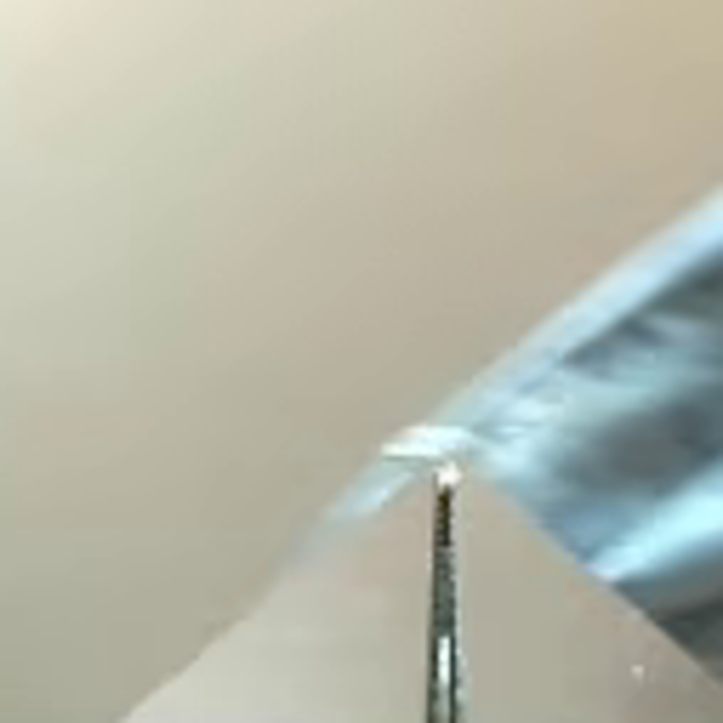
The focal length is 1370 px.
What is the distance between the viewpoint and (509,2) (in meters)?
0.515

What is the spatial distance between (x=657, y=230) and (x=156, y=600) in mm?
213

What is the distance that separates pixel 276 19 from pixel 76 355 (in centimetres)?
15.0

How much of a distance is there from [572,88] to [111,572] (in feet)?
0.781

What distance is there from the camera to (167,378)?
1.521ft

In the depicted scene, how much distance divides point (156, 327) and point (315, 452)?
70 millimetres

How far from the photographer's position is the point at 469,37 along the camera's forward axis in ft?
1.675

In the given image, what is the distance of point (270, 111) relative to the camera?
499 millimetres

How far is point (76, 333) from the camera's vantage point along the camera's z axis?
46.9cm

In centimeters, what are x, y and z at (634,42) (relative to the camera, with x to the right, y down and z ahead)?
(10.3, -12.1, 50.9)

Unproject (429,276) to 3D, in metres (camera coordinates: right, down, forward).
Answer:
(0.024, -0.030, 0.477)

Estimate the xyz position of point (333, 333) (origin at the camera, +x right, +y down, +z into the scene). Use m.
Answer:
(-0.010, -0.010, 0.470)

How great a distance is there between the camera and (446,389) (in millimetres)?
462

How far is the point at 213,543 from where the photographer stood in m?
0.445

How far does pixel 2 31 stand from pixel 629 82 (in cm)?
23.4

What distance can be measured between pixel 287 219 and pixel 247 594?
13.2cm

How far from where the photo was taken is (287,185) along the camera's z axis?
489 mm

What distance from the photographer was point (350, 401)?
0.462m
